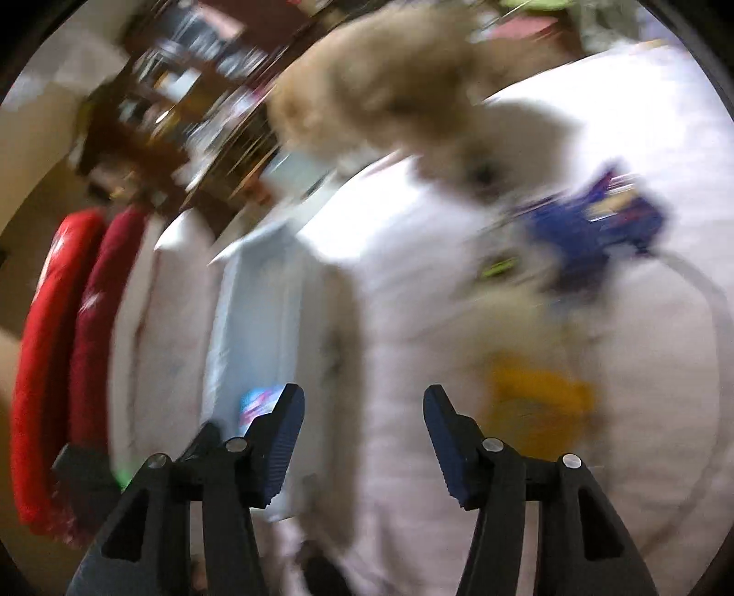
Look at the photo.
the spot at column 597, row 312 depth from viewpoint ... 158mm
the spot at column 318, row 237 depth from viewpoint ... 430mm
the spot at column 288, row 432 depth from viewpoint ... 91mm
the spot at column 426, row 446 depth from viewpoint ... 222mm
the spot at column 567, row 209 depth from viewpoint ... 149mm
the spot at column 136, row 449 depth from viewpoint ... 219mm
